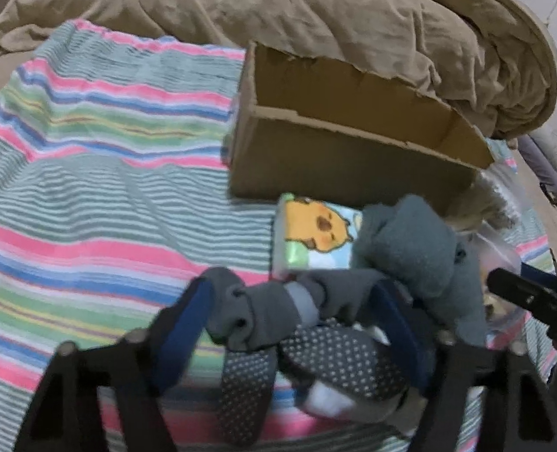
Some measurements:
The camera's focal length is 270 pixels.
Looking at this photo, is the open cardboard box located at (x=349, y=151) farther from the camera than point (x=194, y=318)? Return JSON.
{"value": true}
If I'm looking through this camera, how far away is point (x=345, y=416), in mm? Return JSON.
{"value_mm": 92}
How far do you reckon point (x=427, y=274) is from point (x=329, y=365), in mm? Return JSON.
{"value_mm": 62}
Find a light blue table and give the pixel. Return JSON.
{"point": null}
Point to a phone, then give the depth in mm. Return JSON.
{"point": null, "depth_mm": null}
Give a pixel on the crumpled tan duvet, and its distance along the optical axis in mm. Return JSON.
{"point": [292, 8], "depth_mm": 274}
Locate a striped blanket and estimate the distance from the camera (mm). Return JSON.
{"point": [87, 178], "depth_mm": 136}
